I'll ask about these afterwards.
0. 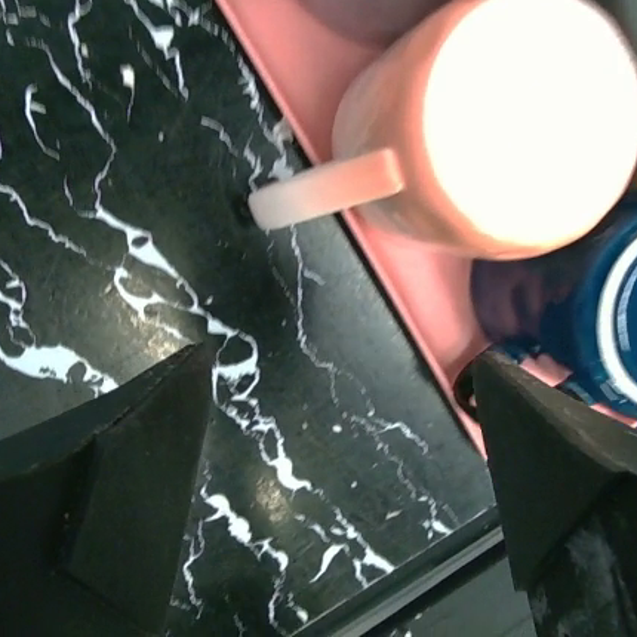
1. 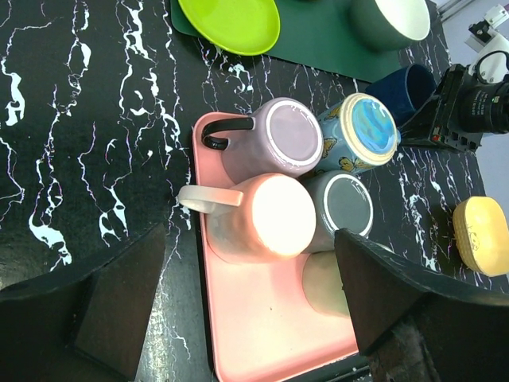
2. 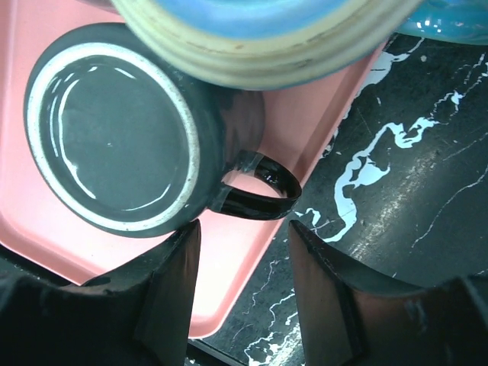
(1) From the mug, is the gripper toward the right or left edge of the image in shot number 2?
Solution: right
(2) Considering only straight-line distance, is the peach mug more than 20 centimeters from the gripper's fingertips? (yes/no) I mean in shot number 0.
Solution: No
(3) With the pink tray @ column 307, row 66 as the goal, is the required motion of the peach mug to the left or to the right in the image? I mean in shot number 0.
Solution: left
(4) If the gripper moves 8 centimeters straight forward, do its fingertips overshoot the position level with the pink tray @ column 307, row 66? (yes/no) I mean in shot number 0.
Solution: No
